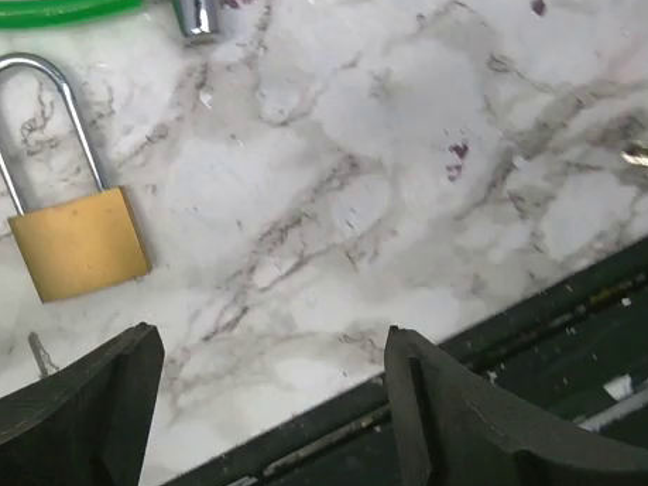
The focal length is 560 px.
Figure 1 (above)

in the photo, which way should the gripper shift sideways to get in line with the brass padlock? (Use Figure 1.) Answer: left
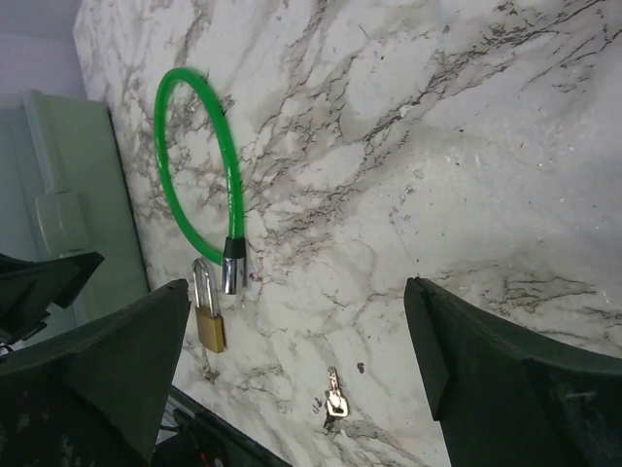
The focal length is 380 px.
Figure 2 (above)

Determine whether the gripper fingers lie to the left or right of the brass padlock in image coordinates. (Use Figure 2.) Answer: right
